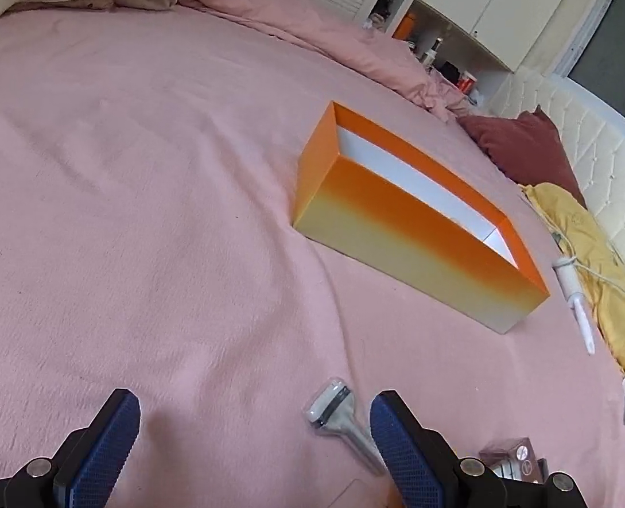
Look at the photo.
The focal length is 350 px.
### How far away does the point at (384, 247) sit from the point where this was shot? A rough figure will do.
about 10 inches

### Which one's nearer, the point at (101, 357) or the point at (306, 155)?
the point at (101, 357)

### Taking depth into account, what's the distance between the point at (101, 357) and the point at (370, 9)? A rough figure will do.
about 65 inches

